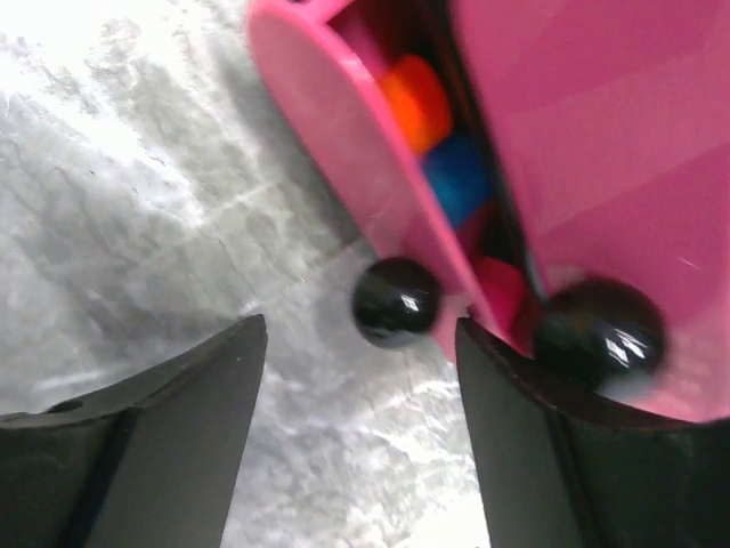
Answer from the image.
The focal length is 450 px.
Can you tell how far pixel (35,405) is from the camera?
~12.5 cm
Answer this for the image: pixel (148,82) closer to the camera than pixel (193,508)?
no
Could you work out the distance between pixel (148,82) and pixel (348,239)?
~8.2 cm
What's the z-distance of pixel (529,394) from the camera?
~8.2 cm
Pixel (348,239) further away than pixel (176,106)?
yes
